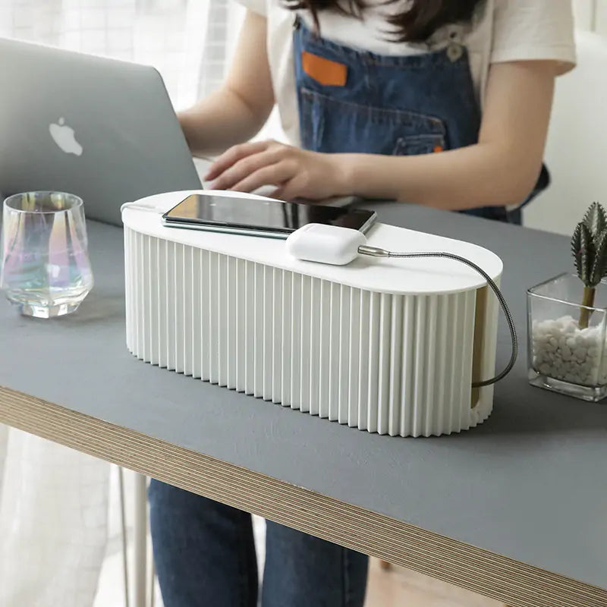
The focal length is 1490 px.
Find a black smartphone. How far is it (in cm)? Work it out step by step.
Position in the image: (261, 215)
Edge pixels: (164, 214), (375, 218)
Size in the image = √((375 - 164)² + (218 - 214)²) = 211 px
Actual size ≈ 16.4 cm
Distance = focal length · actual size / size in the image = 1490 · 16.4 / 211 = 115.8 cm
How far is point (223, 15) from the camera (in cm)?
227.7
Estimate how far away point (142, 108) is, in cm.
135.2
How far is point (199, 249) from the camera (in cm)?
112.3
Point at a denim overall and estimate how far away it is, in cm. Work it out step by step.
Position in the image: (391, 105)
Edge pixels: (295, 73), (543, 167)
Size in the image = √((543 - 295)² + (167 - 73)²) = 265 px
Actual size ≈ 31.2 cm
Distance = focal length · actual size / size in the image = 1490 · 31.2 / 265 = 175.4 cm
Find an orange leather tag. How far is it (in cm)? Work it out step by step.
Position in the image: (324, 70)
Edge pixels: (301, 58), (345, 80)
Size in the image = √((345 - 301)² + (80 - 58)²) = 49 px
Actual size ≈ 5.9 cm
Distance = focal length · actual size / size in the image = 1490 · 5.9 / 49 = 179.4 cm
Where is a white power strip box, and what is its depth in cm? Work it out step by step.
Position in the image: (316, 322)
Edge pixels: (128, 282), (492, 361)
Size in the image = √((492 - 128)² + (361 - 282)²) = 372 px
Actual size ≈ 27.3 cm
Distance = focal length · actual size / size in the image = 1490 · 27.3 / 372 = 109.3 cm
